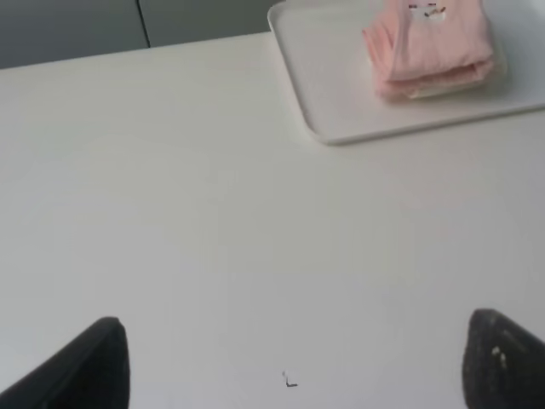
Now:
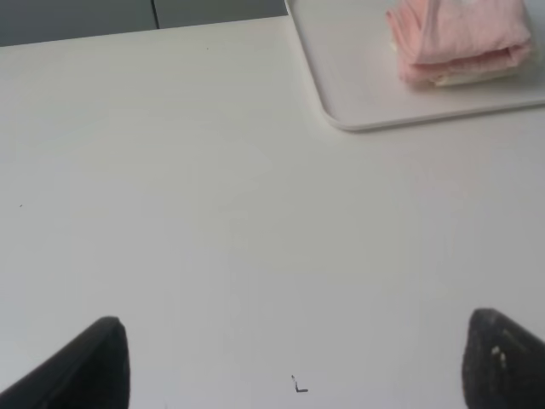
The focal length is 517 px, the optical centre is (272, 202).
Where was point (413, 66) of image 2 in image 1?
[386, 82]
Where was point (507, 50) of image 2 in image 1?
[473, 66]
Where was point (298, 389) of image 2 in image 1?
[288, 384]
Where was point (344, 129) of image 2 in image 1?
[326, 142]
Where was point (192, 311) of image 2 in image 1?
[191, 317]
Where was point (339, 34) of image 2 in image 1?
[319, 50]
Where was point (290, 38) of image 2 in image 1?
[274, 55]
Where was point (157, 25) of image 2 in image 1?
[148, 45]
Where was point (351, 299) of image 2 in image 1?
[334, 301]
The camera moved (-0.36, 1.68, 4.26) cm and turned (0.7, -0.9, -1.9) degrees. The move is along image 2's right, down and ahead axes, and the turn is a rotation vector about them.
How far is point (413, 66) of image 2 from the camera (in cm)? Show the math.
In image 1: (386, 82)
Lens distortion: small
Corrected for the turn = (386, 82) rotated by (-0.7, 0.9, 1.9) degrees = (398, 92)
Parallax in y = 92 − 66 = 26 px
Pixels from centre = 92 − 202 = -110 px
Depth = (focal length × move down − pixels from centre × move ahead) / parallax = (517 × 1.68 − (-110) × 4.26) / 26 = (868.56 − (-468.6)) / 26 = 1337.16 / 26 = 51.4 cm
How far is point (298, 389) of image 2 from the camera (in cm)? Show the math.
In image 1: (288, 384)
Lens distortion: small
Corrected for the turn = (288, 384) rotated by (-0.7, 0.9, 1.9) degrees = (290, 392)
Parallax in x = 290 − 298 = -8 px, too small to triangulate
Depth by eye ≈ 36.2 cm
